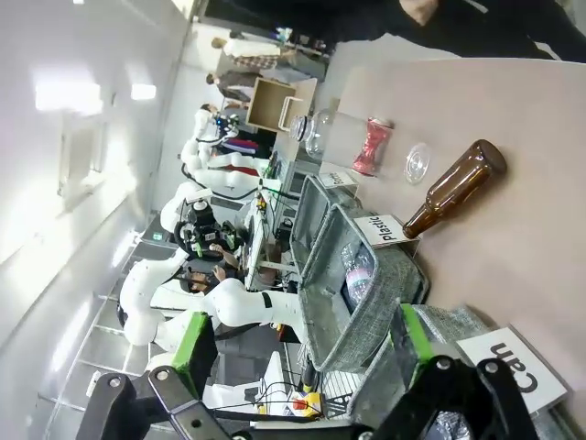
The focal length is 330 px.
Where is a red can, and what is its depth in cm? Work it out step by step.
Location: (371, 148)
Opposite edges: (363, 174), (381, 121)
Size in pixels = sqrt((381 - 363)**2 + (174 - 121)**2) = 56 px
Physical size ~ 11.9 cm
Depth = focal length * physical size / size in pixels = 330 * 11.9 / 56 = 70.1 cm
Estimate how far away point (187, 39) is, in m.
5.202
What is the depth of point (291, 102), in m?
2.437
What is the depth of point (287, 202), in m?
2.476
